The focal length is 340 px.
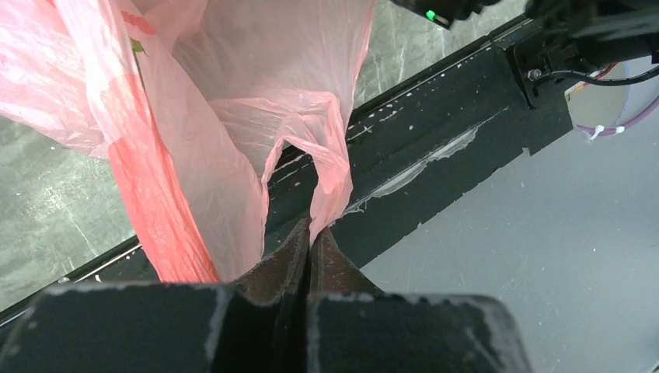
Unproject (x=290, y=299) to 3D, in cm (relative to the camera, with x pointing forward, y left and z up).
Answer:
(6.8, 0.8, -2.2)

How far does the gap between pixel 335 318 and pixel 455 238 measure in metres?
0.331

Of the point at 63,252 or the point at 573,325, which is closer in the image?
the point at 63,252

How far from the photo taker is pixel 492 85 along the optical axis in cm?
33.2

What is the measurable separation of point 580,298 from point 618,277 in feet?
0.218

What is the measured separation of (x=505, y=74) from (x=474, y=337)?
369 millimetres

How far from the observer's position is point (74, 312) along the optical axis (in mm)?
32

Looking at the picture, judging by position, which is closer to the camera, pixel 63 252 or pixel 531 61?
pixel 63 252

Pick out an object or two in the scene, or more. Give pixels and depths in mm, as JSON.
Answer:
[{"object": "plastic bag", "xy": [256, 116], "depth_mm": 258}]

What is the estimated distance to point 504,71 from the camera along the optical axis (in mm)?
334

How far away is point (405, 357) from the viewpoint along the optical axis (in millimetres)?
30

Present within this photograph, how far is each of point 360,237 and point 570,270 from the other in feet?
0.904

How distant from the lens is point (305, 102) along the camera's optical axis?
0.267 meters

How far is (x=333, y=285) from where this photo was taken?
3.10 inches

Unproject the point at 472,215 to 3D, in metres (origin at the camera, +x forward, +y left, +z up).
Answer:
(0.339, -0.145, -0.027)

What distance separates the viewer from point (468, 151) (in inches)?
12.92

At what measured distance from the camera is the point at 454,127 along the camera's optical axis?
0.324m

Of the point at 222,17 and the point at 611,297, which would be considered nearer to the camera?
the point at 222,17
